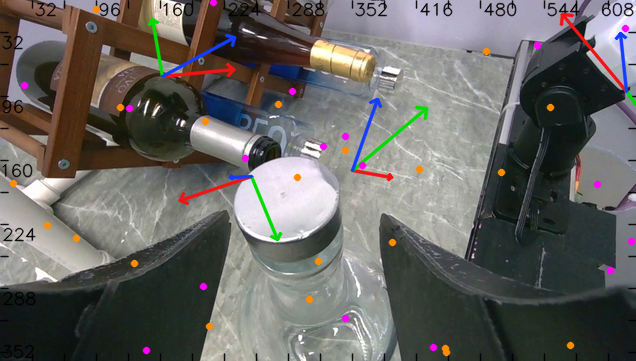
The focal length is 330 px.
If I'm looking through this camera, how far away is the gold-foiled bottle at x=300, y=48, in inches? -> 13.2 inches
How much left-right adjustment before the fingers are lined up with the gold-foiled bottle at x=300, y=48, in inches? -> 0.5 inches to the left
